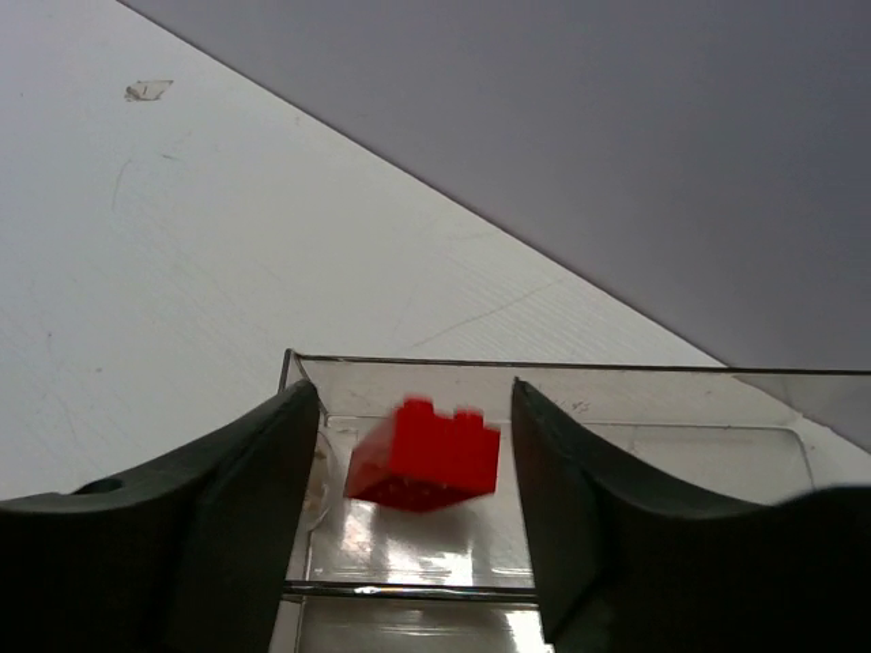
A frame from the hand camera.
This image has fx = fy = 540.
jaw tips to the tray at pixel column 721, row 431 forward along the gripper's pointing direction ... 4.0 cm
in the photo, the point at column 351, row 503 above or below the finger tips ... Below
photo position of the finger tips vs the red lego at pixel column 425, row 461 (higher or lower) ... Higher
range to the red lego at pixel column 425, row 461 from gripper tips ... 3.2 cm
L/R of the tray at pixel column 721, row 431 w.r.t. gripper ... Right
